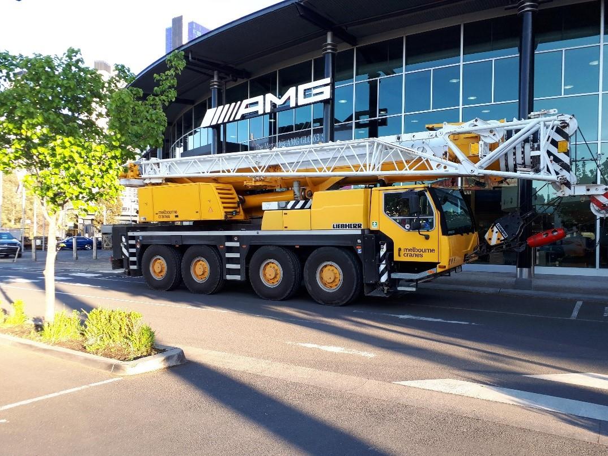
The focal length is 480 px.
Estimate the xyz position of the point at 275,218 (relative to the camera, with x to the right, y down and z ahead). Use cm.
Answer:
(-69, -22, 1140)

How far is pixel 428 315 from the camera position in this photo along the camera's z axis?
9306 mm

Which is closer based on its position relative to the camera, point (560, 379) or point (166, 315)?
point (560, 379)

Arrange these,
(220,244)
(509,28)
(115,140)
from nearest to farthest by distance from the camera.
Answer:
(115,140)
(220,244)
(509,28)

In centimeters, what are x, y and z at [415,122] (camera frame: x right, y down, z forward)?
(419, -398, 1808)

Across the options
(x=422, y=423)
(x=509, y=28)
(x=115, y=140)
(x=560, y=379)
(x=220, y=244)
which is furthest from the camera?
(x=509, y=28)

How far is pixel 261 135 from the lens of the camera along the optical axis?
2320 centimetres

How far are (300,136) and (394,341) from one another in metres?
15.2

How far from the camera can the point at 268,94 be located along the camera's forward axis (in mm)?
20046

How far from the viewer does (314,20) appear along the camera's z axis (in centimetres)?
1731

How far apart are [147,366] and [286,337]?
95.6 inches

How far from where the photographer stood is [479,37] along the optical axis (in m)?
17.0

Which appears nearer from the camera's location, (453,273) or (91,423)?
(91,423)

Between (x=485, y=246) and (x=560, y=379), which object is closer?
(x=560, y=379)

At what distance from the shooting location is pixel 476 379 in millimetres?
5349

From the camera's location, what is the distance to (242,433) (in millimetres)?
3982

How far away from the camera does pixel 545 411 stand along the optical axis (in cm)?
441

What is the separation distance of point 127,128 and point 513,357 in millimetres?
6635

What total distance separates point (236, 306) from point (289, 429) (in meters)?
6.59

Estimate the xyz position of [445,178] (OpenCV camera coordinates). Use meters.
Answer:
(3.11, -1.08, 10.52)

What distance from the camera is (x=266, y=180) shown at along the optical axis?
12.2 metres

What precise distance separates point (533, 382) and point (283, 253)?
6571 millimetres

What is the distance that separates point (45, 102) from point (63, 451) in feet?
17.5
